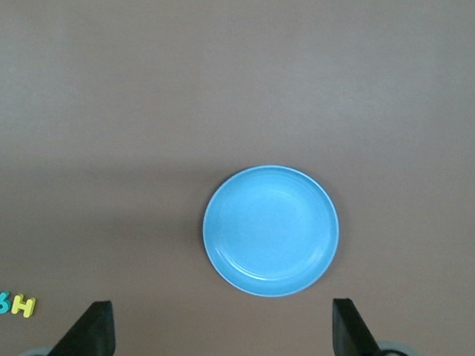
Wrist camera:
how far left or right do the fingers have to go to be in line with the blue plate located at <272, 229>
A: 0.05 m left
B: 0.05 m right
Answer: B
